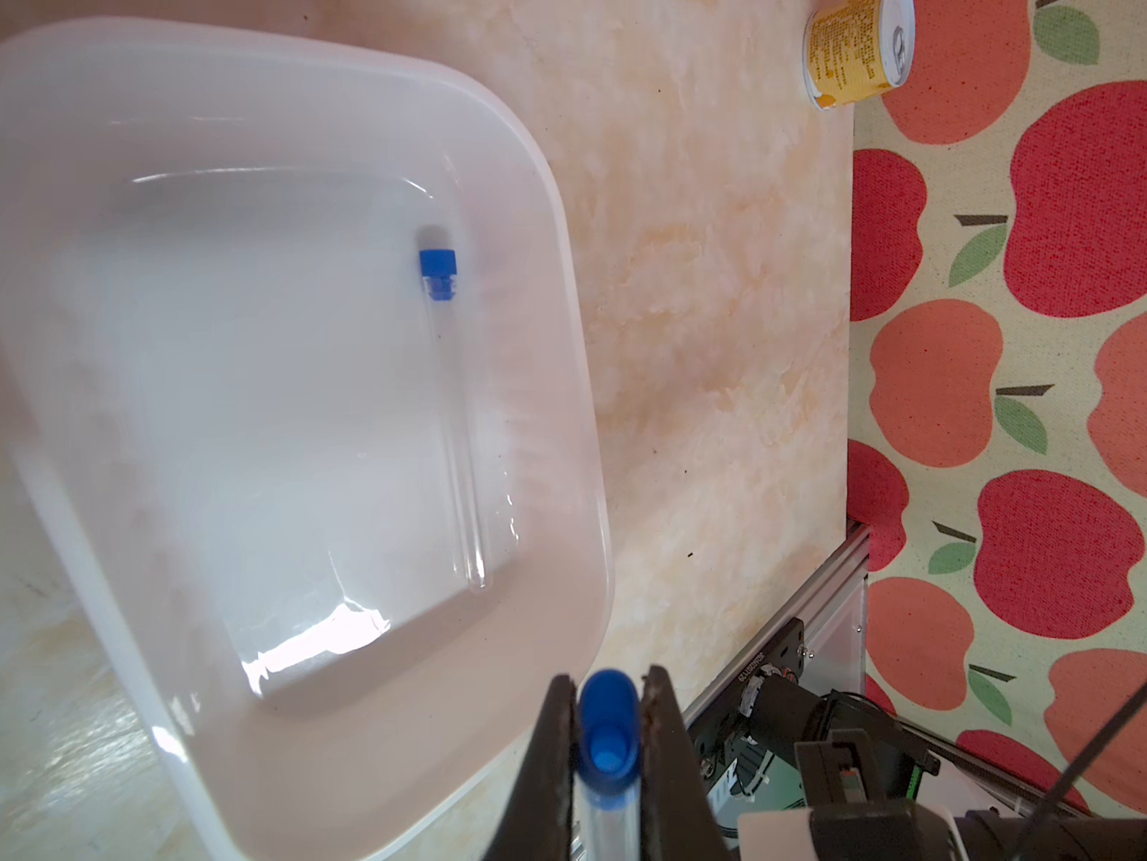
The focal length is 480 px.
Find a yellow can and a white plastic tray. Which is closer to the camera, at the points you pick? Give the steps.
Yellow can: pixel (857, 37), depth ≈ 38.6 cm
White plastic tray: pixel (183, 189), depth ≈ 16.3 cm
Comparison: 16.3 < 38.6
Answer: white plastic tray
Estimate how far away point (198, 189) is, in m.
0.165
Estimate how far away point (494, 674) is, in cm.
23.8
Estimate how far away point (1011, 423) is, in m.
0.527
